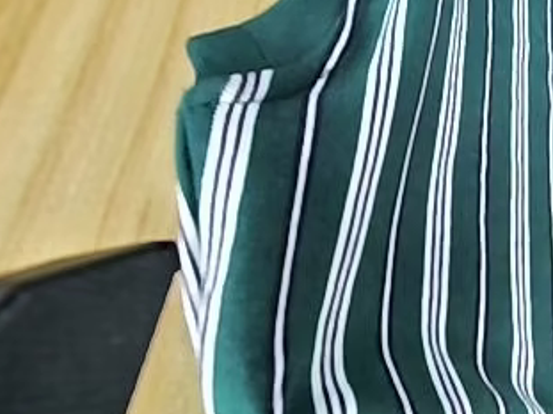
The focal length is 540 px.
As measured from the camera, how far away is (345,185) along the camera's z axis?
0.532 feet

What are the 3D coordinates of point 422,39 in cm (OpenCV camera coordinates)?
(5.4, -6.3, 19.6)

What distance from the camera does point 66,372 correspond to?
70 millimetres

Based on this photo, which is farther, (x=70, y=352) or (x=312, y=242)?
(x=312, y=242)

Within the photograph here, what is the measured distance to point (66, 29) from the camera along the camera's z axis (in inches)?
6.41

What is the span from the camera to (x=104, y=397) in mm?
77

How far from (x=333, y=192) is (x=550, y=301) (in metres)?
0.10

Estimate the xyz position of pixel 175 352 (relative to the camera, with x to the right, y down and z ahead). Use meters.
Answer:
(-0.025, 0.037, 0.144)

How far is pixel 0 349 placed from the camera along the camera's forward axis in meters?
0.06

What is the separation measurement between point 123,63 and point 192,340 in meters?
0.08

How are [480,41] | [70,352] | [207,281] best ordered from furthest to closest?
[480,41]
[207,281]
[70,352]

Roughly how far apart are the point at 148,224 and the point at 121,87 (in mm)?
41

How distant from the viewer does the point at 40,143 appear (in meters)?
0.15

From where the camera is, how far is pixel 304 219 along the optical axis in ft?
0.50

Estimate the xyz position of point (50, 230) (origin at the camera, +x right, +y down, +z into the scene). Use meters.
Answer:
(-0.053, 0.006, 0.145)

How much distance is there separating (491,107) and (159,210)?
13.6 cm

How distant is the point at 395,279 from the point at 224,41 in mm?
86

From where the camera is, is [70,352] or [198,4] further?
[198,4]

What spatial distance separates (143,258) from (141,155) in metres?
0.08

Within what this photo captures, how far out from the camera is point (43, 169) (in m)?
0.15

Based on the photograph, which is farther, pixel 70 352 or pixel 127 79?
pixel 127 79

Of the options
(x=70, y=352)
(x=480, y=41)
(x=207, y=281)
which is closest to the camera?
(x=70, y=352)

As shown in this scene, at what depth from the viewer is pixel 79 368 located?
72mm
